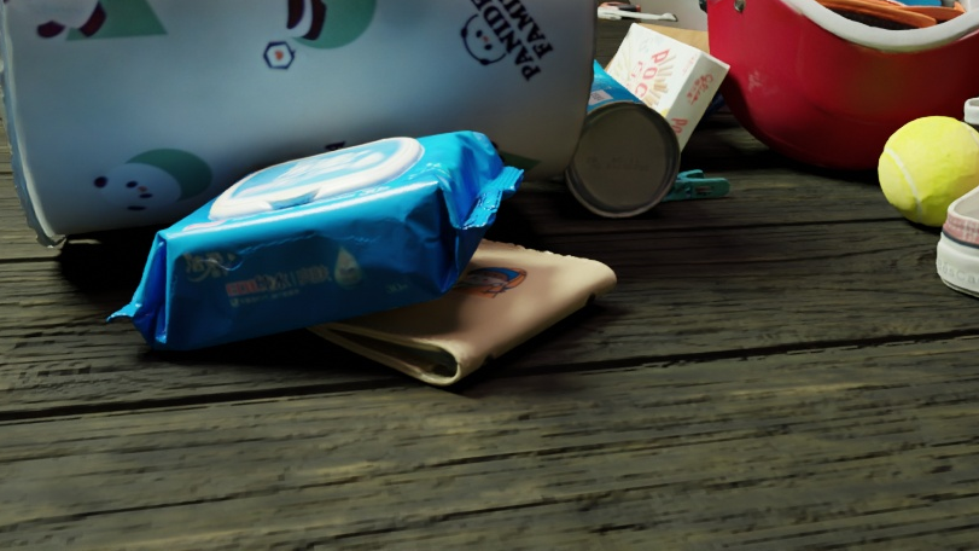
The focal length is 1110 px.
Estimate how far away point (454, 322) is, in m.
0.456
